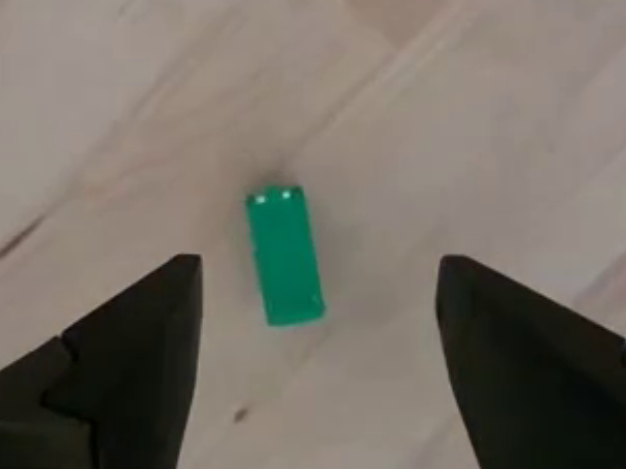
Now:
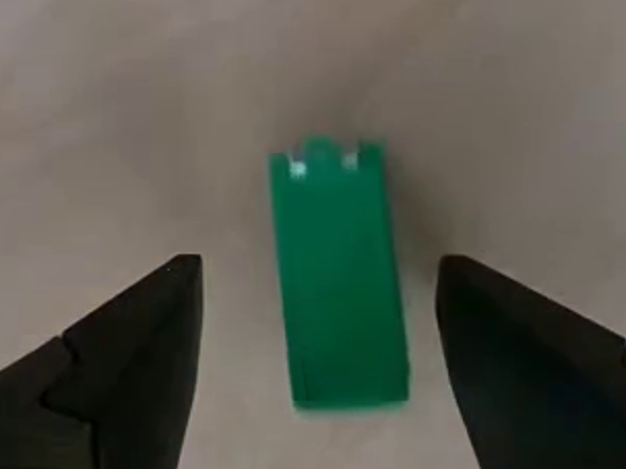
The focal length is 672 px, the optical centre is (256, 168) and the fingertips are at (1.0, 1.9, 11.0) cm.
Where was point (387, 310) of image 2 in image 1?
[312, 270]
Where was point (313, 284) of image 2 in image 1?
[272, 256]
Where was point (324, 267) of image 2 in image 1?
[277, 249]
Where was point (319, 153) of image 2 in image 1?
[272, 191]
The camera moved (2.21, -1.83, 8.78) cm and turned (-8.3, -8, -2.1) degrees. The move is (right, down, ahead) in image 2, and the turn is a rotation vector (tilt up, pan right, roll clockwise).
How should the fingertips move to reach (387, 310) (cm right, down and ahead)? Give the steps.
In image 1: (312, 270)
Lens distortion: small
With the camera's turn undone = (312, 270) rotated by (8.3, 8, 2.1) degrees = (405, 177)
Shift in y = 177 − 310 = -133 px
Pixels from centre = 177 − 168 = 9 px
Depth = (focal length × move down − pixels from centre × move ahead) / shift = (672 × (-1.83) − 9 × 8.78) / (-133) = (-1229.76 − 79.02) / (-133) = -1308.78 / (-133) = 9.8 cm
Right of the camera = (x − centre x) × depth / focal length = (387 − 256) × 9.8 / 672 = 1.9 cm
Down from the camera = (y − centre y) × depth / focal length = (310 − 168) × 9.8 / 672 = 2.1 cm
Offset = (right, down, depth) − fingertips = (1.9, 2.1, 9.8) − (1.0, 1.9, 11.0) = (0.9, 0.2, -1.2) cm
If I closed now, would that point be between the fingertips? yes
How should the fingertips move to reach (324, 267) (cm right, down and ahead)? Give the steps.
In image 1: (277, 249)
Lens distortion: small
With the camera's turn undone = (277, 249) rotated by (8.3, 8, 2.1) degrees = (370, 154)
Shift in y = 154 − 267 = -113 px
Pixels from centre = 154 − 168 = -14 px
Depth = (focal length × move down − pixels from centre × move ahead) / shift = (672 × (-1.83) − (-14) × 8.78) / (-113) = (-1229.76 − (-122.92)) / (-113) = -1106.84 / (-113) = 9.8 cm
Right of the camera = (x − centre x) × depth / focal length = (324 − 256) × 9.8 / 672 = 1.0 cm
Down from the camera = (y − centre y) × depth / focal length = (267 − 168) × 9.8 / 672 = 1.4 cm
Offset = (right, down, depth) − fingertips = (1.0, 1.4, 9.8) − (1.0, 1.9, 11.0) = (0.0, -0.5, -1.2) cm
If I closed now, would that point be between the fingertips? yes
